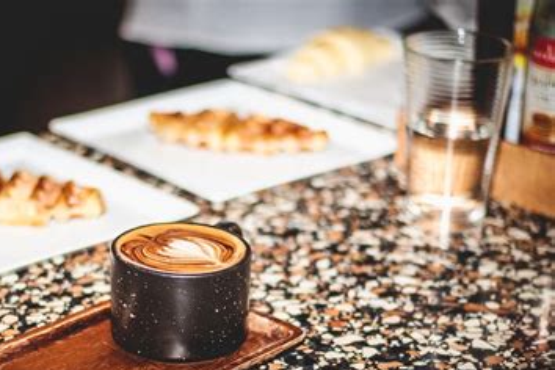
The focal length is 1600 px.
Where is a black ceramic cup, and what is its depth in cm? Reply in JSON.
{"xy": [179, 292], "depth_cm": 93.6}
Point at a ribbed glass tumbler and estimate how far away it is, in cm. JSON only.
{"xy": [452, 126], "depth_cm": 117.5}
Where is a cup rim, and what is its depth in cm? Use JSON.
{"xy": [171, 273], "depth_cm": 93.3}
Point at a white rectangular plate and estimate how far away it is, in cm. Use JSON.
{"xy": [220, 165], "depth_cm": 130.6}
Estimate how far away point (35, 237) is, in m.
1.158
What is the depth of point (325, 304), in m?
1.057
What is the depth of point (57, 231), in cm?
117.2
